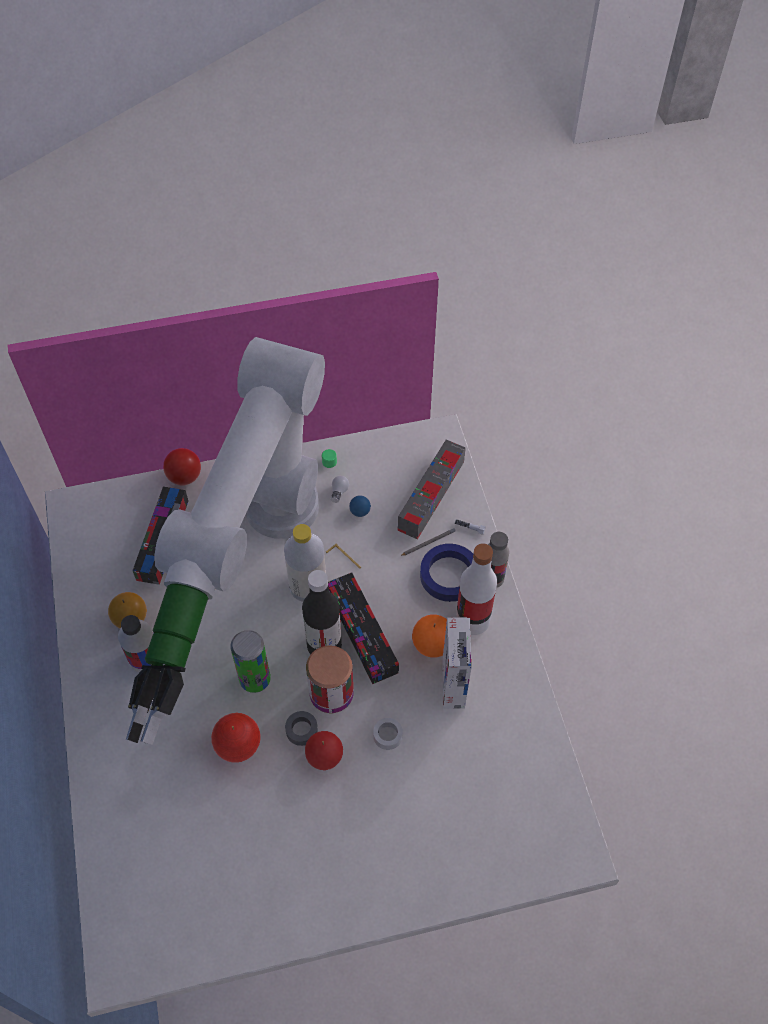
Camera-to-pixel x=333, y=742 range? 1.71m
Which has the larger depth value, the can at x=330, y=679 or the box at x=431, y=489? the box
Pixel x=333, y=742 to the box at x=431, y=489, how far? 0.51m
